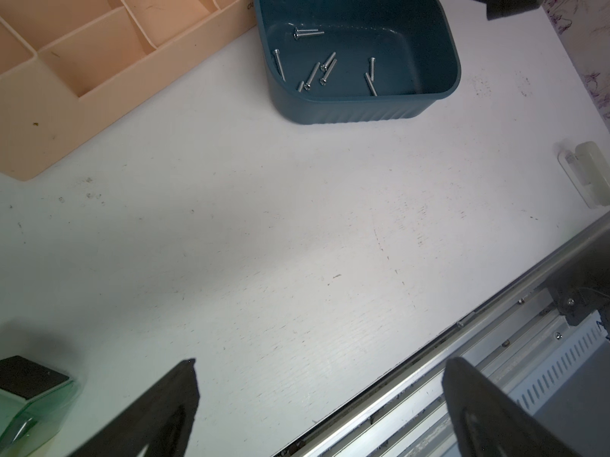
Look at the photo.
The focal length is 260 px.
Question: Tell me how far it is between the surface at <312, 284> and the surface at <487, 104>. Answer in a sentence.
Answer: From the surface at <312, 284> to the surface at <487, 104> it is 396 mm.

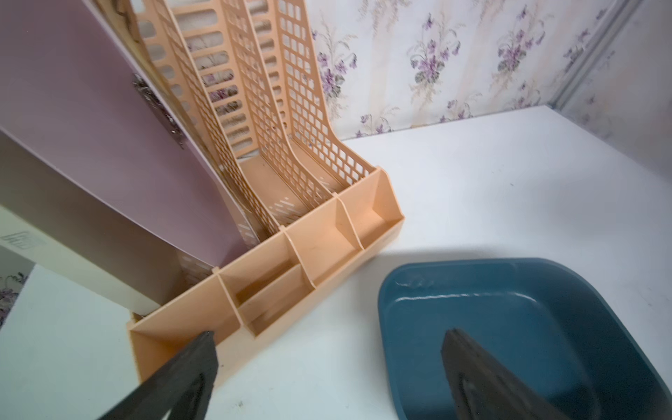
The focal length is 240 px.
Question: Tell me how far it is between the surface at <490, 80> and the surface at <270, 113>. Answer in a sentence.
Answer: From the surface at <490, 80> to the surface at <270, 113> it is 557 mm.

